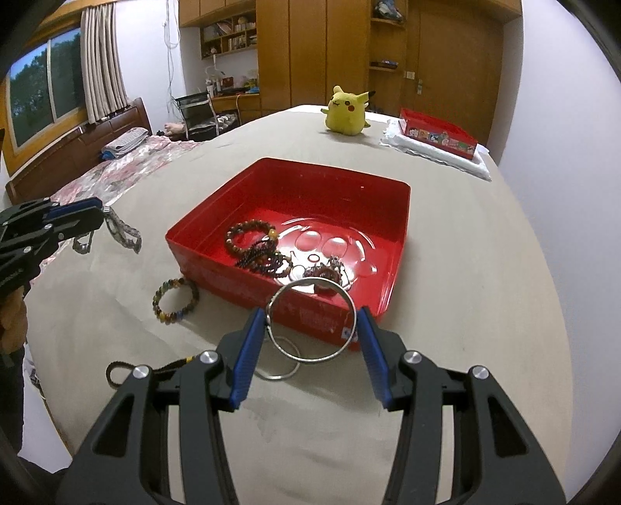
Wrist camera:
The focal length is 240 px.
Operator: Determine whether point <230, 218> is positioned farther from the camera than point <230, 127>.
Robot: no
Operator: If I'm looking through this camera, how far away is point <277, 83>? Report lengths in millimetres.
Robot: about 1901 mm
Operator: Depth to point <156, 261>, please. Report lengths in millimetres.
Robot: about 298 mm
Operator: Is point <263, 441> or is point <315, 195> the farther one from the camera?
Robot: point <315, 195>
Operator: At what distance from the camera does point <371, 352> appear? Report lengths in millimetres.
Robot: about 89 mm
